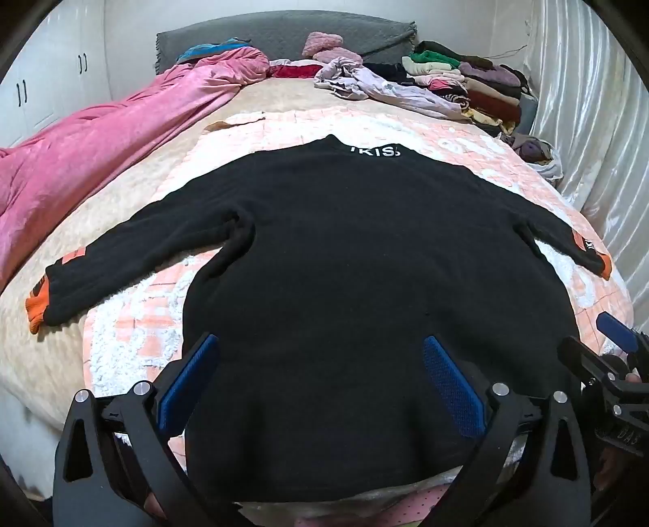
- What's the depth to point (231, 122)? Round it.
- 51 cm.
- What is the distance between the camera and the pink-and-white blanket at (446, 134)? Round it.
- 59 cm.
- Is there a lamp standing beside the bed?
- No, no lamp is visible.
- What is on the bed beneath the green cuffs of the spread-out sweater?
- The cuffs are orange, not green; they lie on bed covers.
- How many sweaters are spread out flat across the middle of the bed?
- One sweater is spread out flat there.
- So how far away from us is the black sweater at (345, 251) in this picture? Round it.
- 22 cm.
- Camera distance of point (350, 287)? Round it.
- 20 cm.
